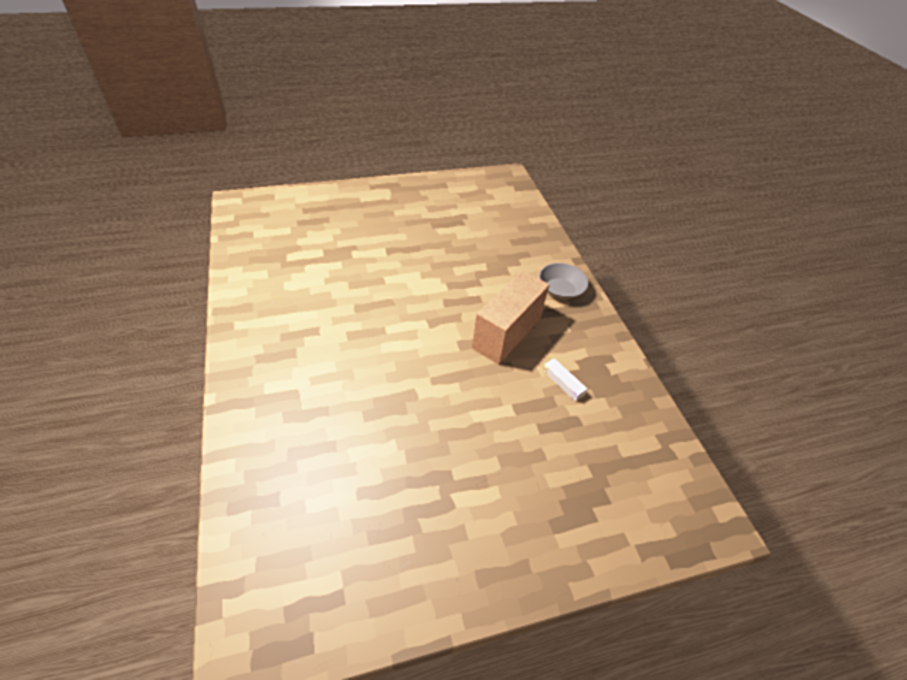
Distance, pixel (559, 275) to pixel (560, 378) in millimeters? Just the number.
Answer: 251
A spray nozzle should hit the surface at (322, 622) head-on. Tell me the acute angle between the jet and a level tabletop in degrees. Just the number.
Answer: 90
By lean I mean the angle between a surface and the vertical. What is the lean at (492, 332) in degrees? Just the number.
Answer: 1
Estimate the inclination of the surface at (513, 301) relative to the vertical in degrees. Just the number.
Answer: 90
